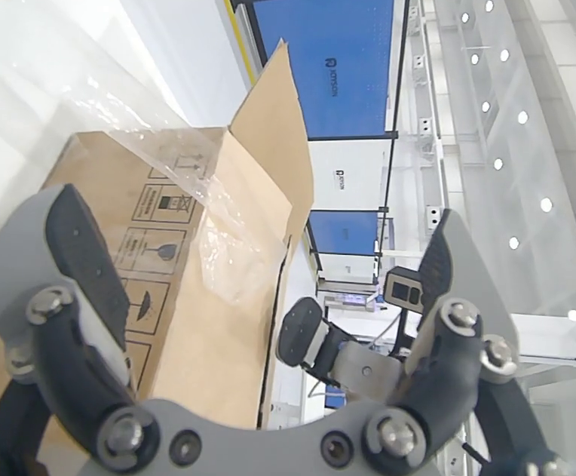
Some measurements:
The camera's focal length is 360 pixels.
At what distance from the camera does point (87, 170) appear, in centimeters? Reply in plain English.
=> Approximately 29 cm.
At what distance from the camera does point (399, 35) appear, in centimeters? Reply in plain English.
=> Approximately 239 cm.
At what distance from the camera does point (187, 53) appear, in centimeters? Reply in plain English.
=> Approximately 170 cm.
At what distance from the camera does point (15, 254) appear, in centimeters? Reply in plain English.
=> Approximately 8 cm.
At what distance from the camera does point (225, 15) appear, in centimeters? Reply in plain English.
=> Approximately 213 cm.
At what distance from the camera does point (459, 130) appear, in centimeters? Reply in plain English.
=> Approximately 631 cm.
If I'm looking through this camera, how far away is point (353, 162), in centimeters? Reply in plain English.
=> Around 372 cm.
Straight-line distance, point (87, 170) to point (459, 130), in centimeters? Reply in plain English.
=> Close to 704 cm.
